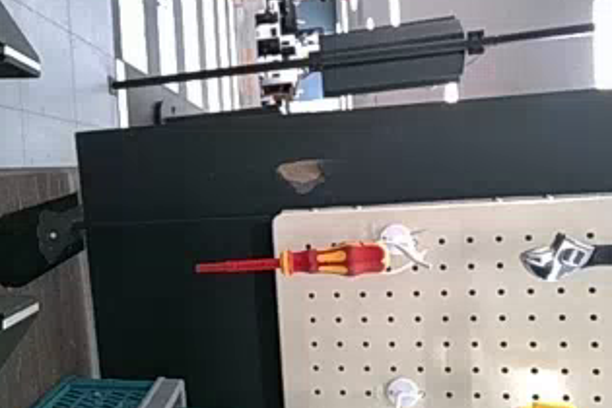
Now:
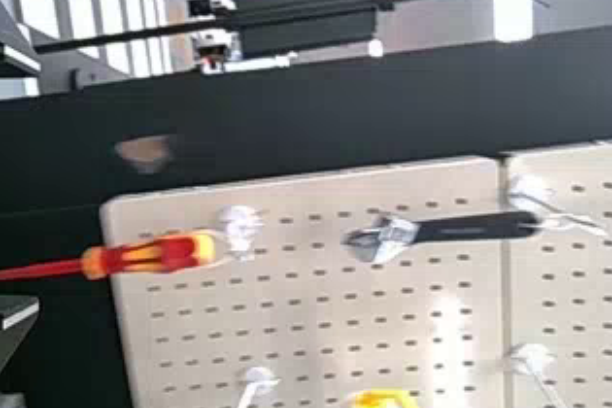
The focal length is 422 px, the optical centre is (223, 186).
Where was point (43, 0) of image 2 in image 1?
[138, 39]
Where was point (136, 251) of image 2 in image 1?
[325, 254]
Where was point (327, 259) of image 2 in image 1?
[480, 280]
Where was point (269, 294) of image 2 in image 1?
[420, 309]
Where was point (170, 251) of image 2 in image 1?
[355, 257]
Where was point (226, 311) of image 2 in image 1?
[378, 322]
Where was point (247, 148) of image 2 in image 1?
[398, 175]
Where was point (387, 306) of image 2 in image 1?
[538, 331]
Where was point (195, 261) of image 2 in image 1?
[381, 266]
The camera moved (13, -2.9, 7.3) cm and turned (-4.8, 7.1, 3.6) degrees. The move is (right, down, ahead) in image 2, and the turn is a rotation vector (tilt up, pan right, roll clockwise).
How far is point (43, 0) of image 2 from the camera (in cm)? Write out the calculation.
Same point in image 1: (138, 39)
Lens distortion: small
Without the rotation = (138, 39) rotated by (4.8, -7.1, -3.6) degrees = (67, 0)
Shift in x = 67 - 43 = 24 px
Pixels from centre = 67 - 223 = -156 px
Depth = (focal length * move right - pixels from centre * move ahead) / shift = (422 * 13 - (-156) * 7.3) / 24 = (5486 - (-1138.8)) / 24 = 6624.8 / 24 = 276.0 cm
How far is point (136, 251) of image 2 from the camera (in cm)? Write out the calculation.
Same point in image 1: (325, 254)
Lens distortion: small
Without the rotation = (325, 254) rotated by (4.8, -7.1, -3.6) degrees = (273, 212)
Shift in x = 273 - 136 = 137 px
Pixels from centre = 273 - 223 = 50 px
Depth = (focal length * move right - pixels from centre * move ahead) / shift = (422 * 13 - 50 * 7.3) / 137 = (5486 - 365) / 137 = 5121 / 137 = 37.4 cm
